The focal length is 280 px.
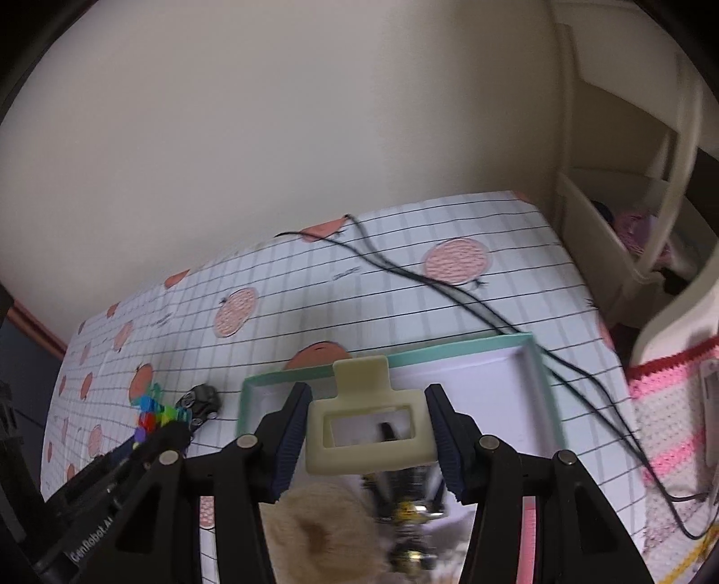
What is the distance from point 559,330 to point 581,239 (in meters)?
0.214

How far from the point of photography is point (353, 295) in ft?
0.896

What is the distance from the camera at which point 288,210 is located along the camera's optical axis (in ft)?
1.246

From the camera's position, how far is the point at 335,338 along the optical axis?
0.824ft

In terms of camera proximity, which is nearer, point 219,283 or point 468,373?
point 468,373

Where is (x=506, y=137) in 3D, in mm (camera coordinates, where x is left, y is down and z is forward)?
(-190, -240, 277)

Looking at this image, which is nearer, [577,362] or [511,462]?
[511,462]

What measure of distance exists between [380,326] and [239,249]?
27.1cm

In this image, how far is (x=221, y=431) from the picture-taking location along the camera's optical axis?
225mm

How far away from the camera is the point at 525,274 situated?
232 mm

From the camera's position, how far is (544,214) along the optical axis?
0.366m

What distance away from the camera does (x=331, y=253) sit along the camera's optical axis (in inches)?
12.57

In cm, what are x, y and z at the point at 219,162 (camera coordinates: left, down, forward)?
(20.6, -21.8, 30.7)

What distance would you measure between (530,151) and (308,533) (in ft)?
1.572

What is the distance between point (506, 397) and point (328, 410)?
139 mm

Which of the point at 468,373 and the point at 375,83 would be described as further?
the point at 375,83

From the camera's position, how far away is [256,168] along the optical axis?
0.321 m

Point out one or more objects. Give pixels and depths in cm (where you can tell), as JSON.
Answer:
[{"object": "pink crocheted cloth", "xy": [669, 404]}, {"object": "car", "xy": [199, 403], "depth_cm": 22.0}, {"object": "block toy", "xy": [152, 415], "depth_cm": 12.2}, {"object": "cream hair clip", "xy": [369, 431], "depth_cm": 19.1}]
